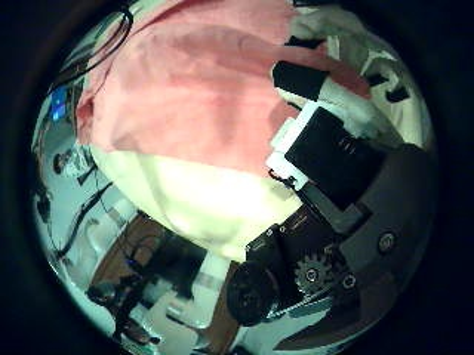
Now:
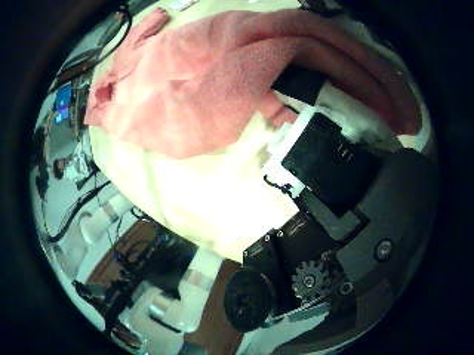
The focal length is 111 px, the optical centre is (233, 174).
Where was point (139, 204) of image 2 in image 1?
[144, 208]
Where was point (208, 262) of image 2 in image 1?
[217, 264]
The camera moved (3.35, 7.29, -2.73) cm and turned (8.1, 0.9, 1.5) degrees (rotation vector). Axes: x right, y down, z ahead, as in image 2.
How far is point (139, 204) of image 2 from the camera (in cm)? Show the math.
Same point in image 1: (144, 208)
Lens distortion: too large to triangulate
Depth ~ 32.4 cm
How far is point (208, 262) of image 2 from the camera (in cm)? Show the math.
Same point in image 1: (217, 264)
Lens distortion: too large to triangulate
Depth ~ 28.5 cm
